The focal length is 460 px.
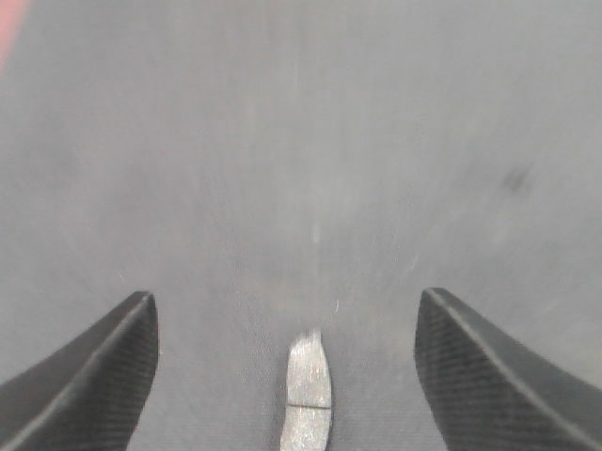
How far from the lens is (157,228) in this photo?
0.427 m

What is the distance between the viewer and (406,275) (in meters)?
0.391

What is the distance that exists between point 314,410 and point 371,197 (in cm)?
18.8

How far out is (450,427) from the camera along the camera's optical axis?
0.322 ft

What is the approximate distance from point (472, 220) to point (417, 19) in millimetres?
263

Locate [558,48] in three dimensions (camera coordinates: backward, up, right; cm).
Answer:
(-50.9, 17.1, 29.1)

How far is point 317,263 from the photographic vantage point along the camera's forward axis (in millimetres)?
401

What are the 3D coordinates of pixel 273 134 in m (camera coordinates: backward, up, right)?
(-0.474, 0.072, -0.017)

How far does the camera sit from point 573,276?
0.382 m

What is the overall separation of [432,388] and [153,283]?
1.080 feet

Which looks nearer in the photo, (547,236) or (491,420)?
(491,420)

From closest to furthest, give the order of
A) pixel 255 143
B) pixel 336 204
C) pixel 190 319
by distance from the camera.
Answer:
pixel 190 319 → pixel 336 204 → pixel 255 143

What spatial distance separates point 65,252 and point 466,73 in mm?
435

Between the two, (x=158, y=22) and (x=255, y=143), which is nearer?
(x=255, y=143)

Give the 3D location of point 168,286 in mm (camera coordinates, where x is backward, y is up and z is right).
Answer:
(-400, -69, -104)

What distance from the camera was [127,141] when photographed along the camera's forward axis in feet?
1.571

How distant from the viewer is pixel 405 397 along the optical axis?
34.4 cm

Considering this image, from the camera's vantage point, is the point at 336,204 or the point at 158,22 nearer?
the point at 336,204

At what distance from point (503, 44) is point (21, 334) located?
0.551m

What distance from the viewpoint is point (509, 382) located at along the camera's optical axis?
77mm

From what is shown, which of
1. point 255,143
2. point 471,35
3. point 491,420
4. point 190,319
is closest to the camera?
point 491,420

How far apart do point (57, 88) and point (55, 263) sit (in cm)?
21.4

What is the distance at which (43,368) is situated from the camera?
82 mm
